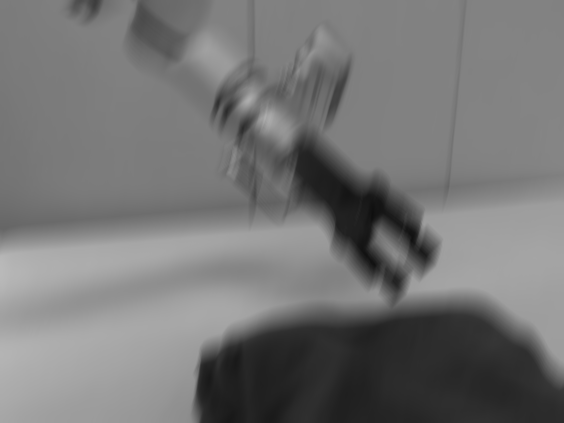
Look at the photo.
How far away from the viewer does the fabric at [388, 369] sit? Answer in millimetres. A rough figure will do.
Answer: 351
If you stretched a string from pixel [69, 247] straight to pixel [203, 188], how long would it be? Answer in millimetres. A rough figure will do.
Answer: 248
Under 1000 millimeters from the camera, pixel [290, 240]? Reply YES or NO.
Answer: YES
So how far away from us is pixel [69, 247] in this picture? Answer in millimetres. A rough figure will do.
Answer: 712
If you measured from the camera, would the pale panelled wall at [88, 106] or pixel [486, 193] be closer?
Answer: pale panelled wall at [88, 106]
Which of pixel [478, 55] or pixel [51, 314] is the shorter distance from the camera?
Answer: pixel [51, 314]
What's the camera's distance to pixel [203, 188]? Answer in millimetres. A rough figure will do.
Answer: 891
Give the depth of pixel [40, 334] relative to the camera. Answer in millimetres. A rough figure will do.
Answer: 473
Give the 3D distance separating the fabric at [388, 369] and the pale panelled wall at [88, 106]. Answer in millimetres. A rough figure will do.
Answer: 626
